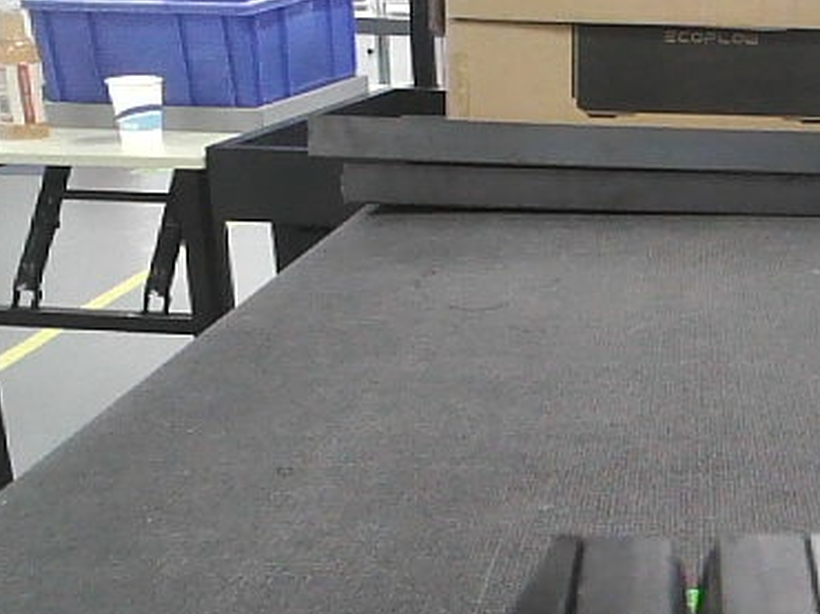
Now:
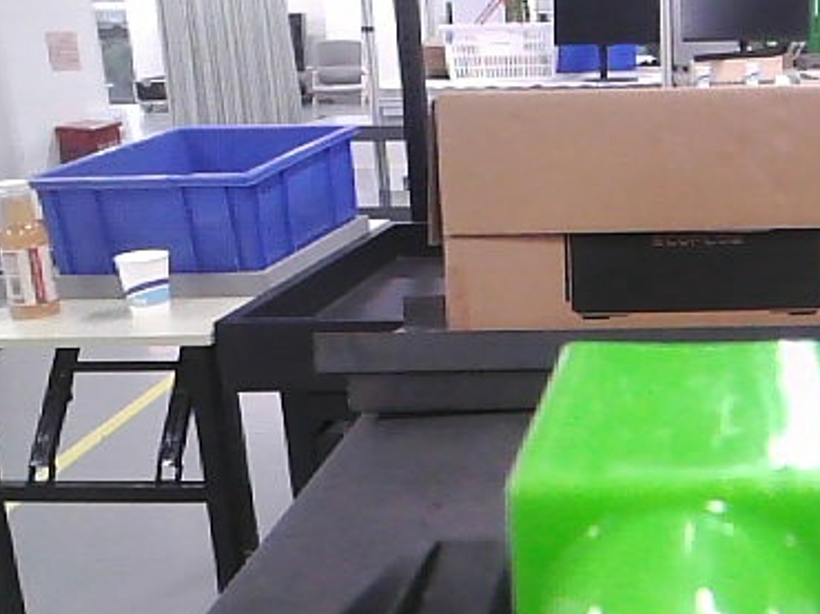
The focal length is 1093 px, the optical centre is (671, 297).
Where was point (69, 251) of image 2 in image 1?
[61, 77]
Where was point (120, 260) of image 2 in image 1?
[112, 82]
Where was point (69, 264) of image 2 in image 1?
[61, 92]
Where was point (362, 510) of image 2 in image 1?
[352, 272]
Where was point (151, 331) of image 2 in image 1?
[142, 152]
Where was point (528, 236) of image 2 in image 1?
[534, 23]
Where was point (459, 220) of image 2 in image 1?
[462, 2]
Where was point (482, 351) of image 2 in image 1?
[482, 141]
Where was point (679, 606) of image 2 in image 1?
out of view
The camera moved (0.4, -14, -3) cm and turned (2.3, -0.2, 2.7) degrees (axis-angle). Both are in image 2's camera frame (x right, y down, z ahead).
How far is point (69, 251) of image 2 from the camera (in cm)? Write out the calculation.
In image 1: (61, 77)
Lens distortion: small
Without the rotation = (61, 77) rotated by (-2.3, 0.2, -2.7) degrees = (61, 151)
Disparity in y = 151 − 251 = -100 px
Pixels from centre = 151 − 297 = -146 px
Depth = (focal length × move down − pixels from centre × move ahead) / disparity = (1093 × (-14) − (-146) × (-3)) / (-100) = (-15302 − 438) / (-100) = -15740 / (-100) = 157.4 cm
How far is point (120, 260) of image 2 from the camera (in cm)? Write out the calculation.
In image 1: (112, 82)
Lens distortion: small
Without the rotation = (112, 82) rotated by (-2.3, 0.2, -2.7) degrees = (112, 154)
Disparity in y = 154 − 260 = -106 px
Pixels from centre = 154 − 297 = -143 px
Depth = (focal length × move down − pixels from centre × move ahead) / disparity = (1093 × (-14) − (-143) × (-3)) / (-106) = (-15302 − 429) / (-106) = -15731 / (-106) = 148.4 cm
